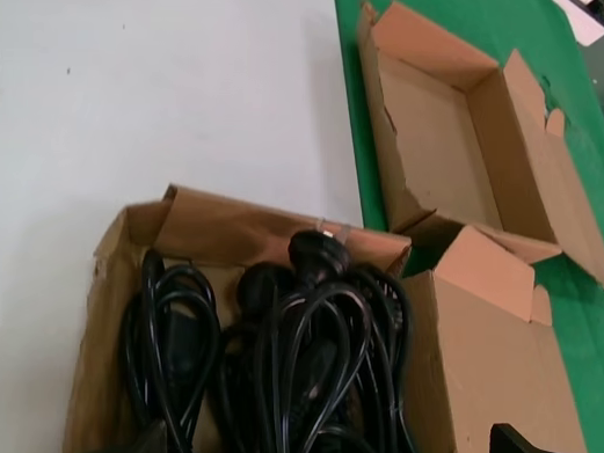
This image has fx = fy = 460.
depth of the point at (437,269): 332 millimetres
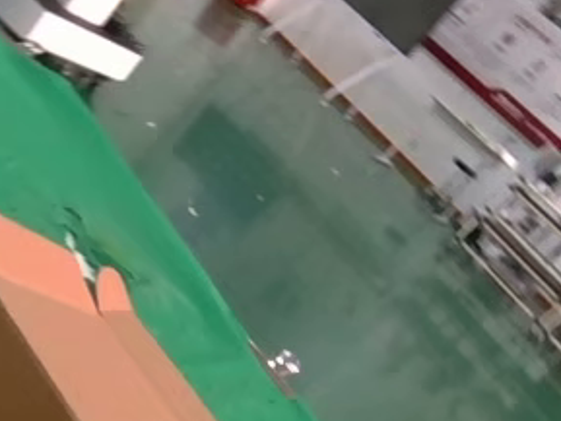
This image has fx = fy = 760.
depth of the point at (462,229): 6643 millimetres
